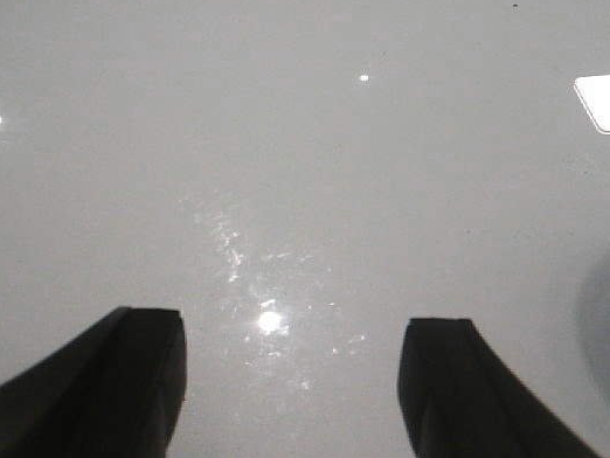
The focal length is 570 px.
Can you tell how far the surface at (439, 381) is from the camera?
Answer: 3.7 inches.
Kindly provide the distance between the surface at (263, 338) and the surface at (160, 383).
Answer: 11.7 inches.
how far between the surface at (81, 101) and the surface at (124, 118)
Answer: 2.3 inches.
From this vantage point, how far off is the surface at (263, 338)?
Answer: 15.3 inches.
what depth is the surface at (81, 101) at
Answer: 22.2 inches.
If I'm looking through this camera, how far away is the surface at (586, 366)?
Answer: 14.4 inches.
